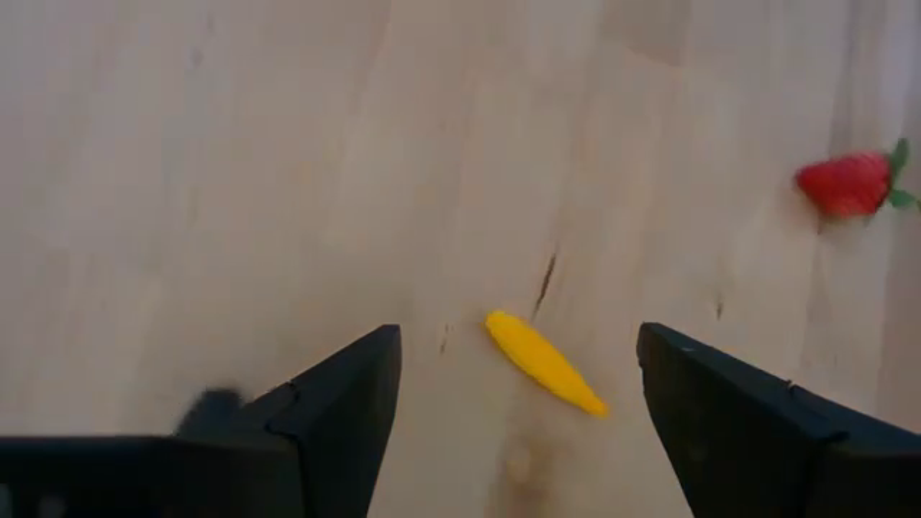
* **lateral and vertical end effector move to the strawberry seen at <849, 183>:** Right: 18 cm, then up: 1 cm
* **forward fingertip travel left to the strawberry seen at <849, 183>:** 14 cm
